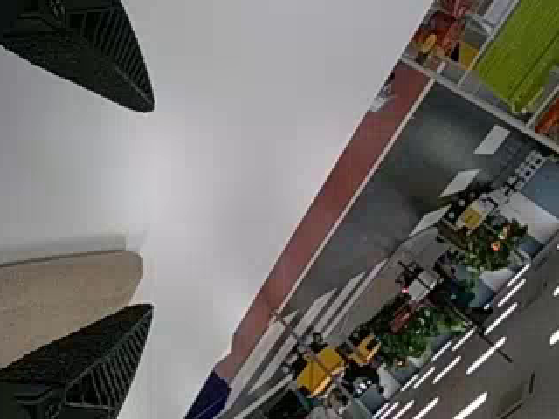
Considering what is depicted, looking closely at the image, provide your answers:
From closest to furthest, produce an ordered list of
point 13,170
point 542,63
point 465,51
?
point 13,170 → point 542,63 → point 465,51

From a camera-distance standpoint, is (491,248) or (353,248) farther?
(491,248)

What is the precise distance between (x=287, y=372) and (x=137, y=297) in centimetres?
648.2

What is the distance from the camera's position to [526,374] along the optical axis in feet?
16.66

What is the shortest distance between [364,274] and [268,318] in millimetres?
2370

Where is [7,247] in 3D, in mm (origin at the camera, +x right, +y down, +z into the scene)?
(-224, 31, 325)

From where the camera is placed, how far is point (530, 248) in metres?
8.77

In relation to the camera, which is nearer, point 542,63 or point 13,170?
point 13,170

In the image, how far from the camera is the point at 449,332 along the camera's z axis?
869.7 centimetres

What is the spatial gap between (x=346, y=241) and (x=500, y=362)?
14.756ft

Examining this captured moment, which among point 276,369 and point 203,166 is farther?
point 276,369

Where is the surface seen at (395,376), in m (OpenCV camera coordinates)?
(2.813, 4.035, 8.956)

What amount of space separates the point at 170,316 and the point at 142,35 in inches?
17.40

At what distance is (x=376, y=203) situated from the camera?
3.98m

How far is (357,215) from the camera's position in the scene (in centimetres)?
377.4

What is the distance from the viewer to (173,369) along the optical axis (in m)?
0.76

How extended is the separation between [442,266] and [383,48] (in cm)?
900.6

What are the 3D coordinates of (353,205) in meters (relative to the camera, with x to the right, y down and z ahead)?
(0.705, -0.042, 3.542)

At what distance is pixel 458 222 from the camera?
8.04 m

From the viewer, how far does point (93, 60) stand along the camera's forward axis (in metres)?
0.15

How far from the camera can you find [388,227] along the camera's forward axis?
16.579ft

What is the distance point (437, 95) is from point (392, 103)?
65.7 centimetres

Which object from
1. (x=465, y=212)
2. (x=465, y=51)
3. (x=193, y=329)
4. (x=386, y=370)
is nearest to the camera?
(x=193, y=329)
